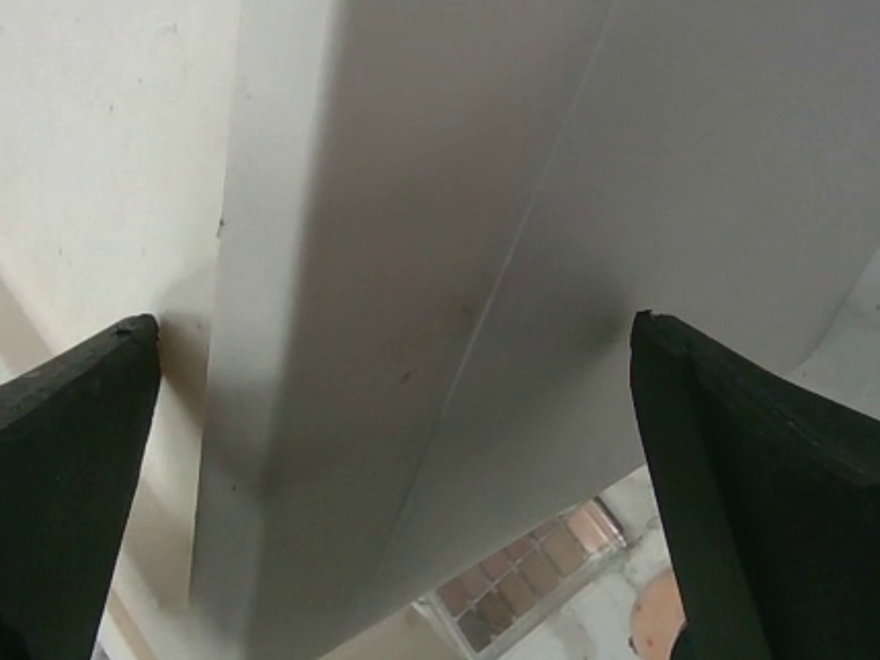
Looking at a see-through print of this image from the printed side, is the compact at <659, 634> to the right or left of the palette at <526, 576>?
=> right
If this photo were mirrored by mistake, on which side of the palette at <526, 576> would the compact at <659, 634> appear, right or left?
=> left
